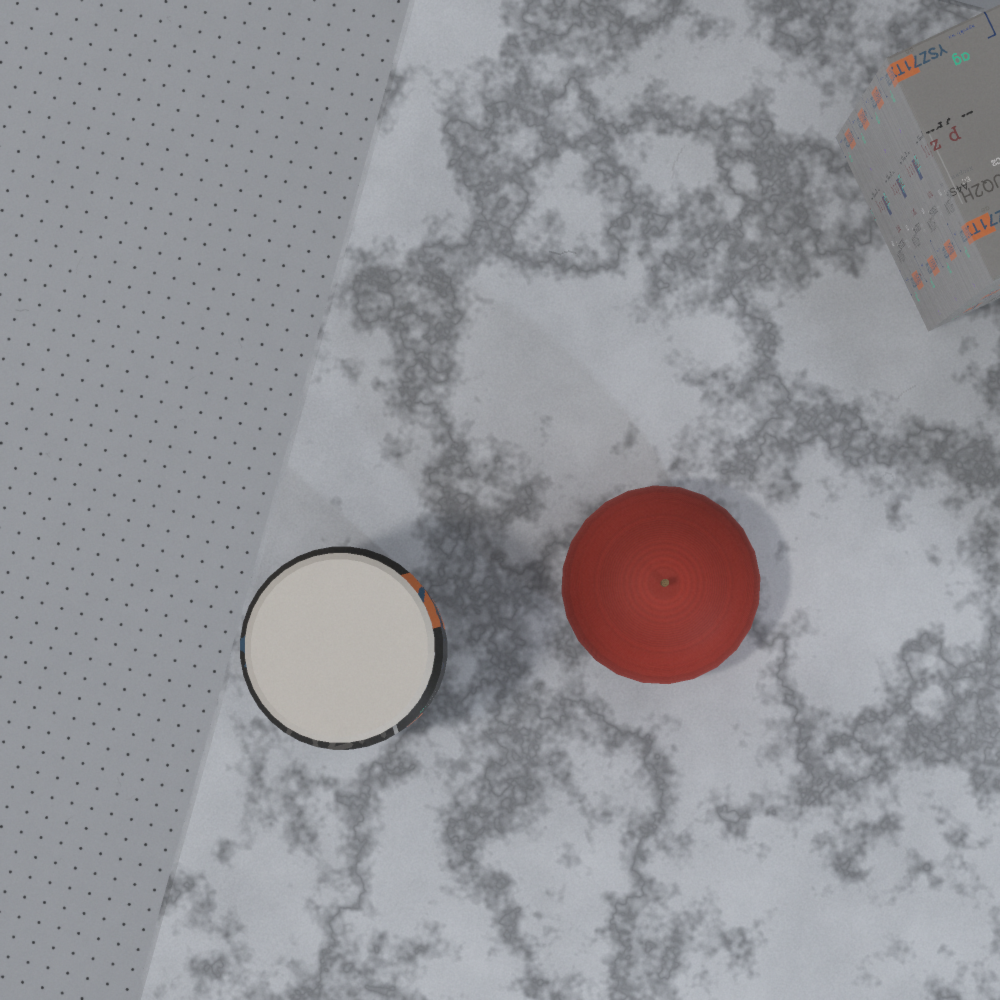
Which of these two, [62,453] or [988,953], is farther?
[62,453]

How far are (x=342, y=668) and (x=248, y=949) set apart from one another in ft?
0.587

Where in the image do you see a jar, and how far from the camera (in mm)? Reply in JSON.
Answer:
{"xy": [342, 648], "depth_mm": 1361}

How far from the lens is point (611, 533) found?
1454mm

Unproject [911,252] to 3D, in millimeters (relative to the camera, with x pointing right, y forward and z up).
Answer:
(138, 1460, 83)

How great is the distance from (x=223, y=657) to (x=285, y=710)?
83.5 centimetres

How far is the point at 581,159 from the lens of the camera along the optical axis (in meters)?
1.513

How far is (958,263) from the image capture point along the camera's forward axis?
1366mm

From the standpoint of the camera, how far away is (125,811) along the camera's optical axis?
2189 millimetres

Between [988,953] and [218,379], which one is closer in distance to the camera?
[988,953]

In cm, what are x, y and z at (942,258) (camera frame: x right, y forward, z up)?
(14.2, 139.5, 7.7)

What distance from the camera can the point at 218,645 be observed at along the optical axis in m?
2.192

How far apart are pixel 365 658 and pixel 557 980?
193mm

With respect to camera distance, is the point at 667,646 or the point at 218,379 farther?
the point at 218,379

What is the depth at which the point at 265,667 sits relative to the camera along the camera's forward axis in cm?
136.1

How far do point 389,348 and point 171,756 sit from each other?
2.344 feet

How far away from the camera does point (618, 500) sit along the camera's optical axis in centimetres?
146.7

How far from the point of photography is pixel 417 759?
1505 millimetres
